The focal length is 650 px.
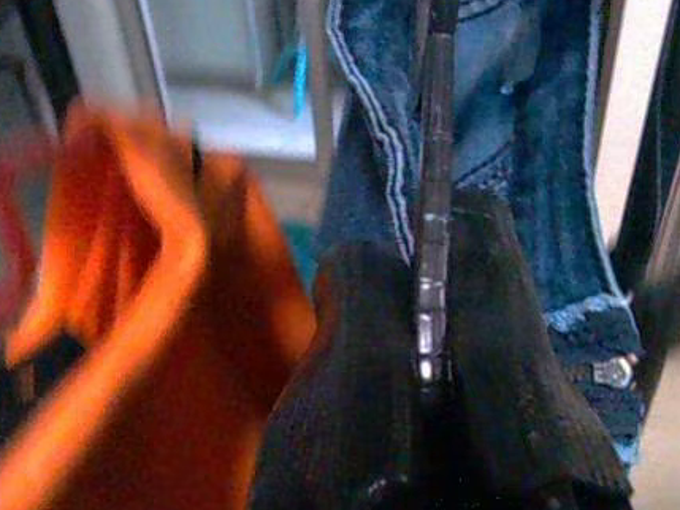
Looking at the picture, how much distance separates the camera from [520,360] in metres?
0.07

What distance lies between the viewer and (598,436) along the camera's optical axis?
0.06 m

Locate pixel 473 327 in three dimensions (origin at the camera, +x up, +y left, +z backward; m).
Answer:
(-0.008, -0.015, -0.070)

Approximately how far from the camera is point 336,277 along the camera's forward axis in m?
0.08

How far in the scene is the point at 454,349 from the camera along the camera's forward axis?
0.07m

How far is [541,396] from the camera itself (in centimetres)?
6.3

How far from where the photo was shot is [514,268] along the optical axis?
8.0cm

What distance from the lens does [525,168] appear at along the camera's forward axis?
16.2cm

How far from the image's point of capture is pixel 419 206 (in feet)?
0.28

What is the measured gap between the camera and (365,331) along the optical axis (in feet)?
0.23
